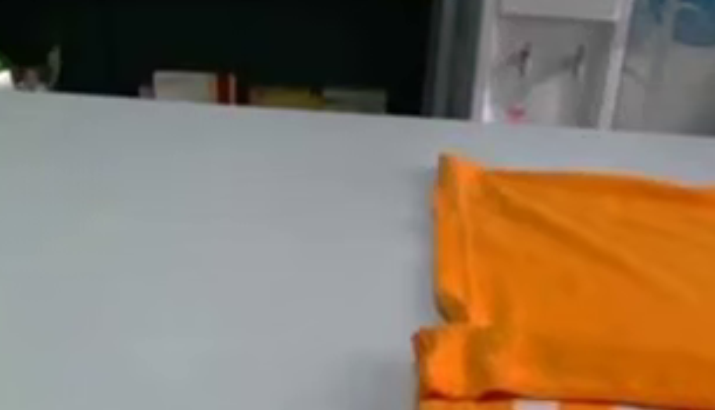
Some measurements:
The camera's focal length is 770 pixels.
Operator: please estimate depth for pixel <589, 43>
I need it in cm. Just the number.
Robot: 152.2
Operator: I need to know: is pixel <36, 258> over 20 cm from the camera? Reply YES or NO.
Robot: YES
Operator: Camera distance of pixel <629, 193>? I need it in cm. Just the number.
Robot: 46.7
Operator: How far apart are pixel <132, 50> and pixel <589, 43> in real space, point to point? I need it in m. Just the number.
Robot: 1.034
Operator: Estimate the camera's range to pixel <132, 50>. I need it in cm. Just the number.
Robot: 187.6
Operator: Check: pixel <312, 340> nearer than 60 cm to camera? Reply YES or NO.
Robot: YES
